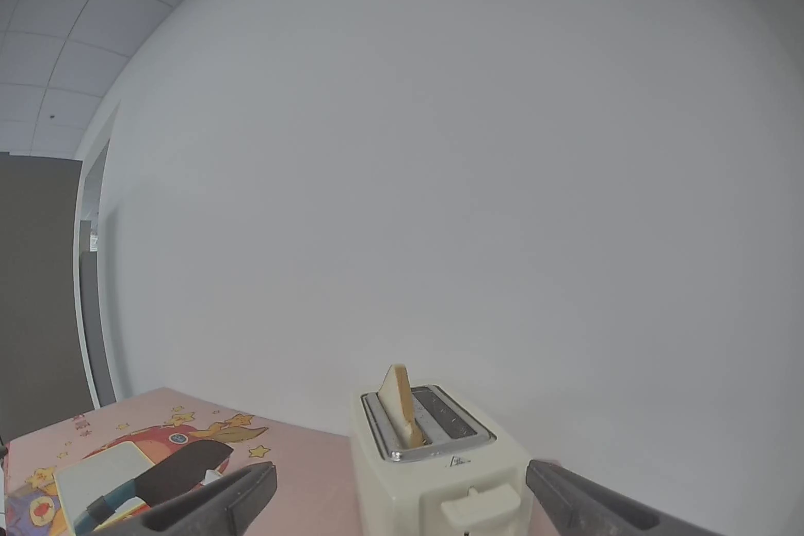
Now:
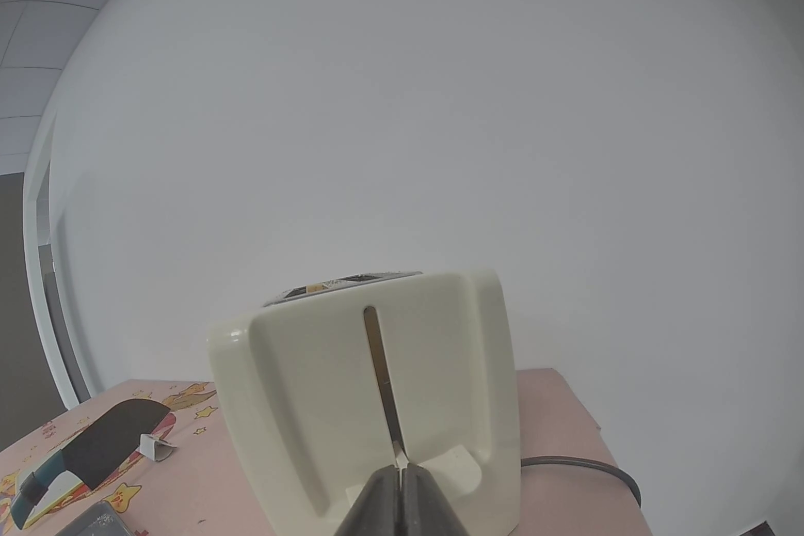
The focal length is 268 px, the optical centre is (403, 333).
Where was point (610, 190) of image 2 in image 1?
[629, 331]
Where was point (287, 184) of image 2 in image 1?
[363, 275]
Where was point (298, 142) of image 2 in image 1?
[377, 240]
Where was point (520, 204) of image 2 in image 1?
[555, 337]
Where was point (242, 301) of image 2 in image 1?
[303, 360]
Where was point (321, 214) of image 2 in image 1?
[390, 310]
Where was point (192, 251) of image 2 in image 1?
[259, 303]
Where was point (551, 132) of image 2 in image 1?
[592, 279]
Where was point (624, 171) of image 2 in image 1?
[644, 316]
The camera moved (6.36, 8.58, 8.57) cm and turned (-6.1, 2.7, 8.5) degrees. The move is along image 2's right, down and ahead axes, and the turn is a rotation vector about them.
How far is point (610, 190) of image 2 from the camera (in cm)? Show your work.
Match in image 1: (629, 331)
Lens distortion: too large to triangulate
Depth ≈ 24.6 cm
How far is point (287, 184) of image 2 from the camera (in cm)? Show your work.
Match in image 1: (363, 275)
Lens distortion: too large to triangulate
Depth ≈ 34.2 cm
